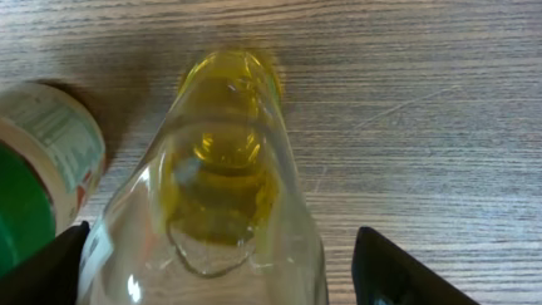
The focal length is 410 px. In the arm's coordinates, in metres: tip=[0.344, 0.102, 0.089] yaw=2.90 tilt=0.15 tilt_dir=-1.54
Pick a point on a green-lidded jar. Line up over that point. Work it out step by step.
Green-lidded jar: pixel (18, 143)
Where the gripper would land: (231, 111)
Error right in the picture: about -0.072 m
Error up in the picture: about 0.005 m, after correcting for the viewing angle (in raw pixels, the point is below the landing spot)
Picture right, in the arm's axes = (cos(yaw), sin(yaw)) = (cos(2.90), sin(2.90)) = (-0.971, 0.239)
Picture up, in the arm's axes = (-sin(yaw), cos(yaw)) = (-0.239, -0.971)
Move = error right * picture right + error up * picture up = -0.072 * (-0.971, 0.239) + 0.005 * (-0.239, -0.971) = (0.069, -0.022) m
Target = tip + move = (0.344, 0.102) + (0.069, -0.022) = (0.413, 0.080) m
Length of the move = sqrt(0.069^2 + (-0.022)^2) = 0.072 m
Lined up to begin with (within 0.02 m)? 0.072 >= 0.02, so no
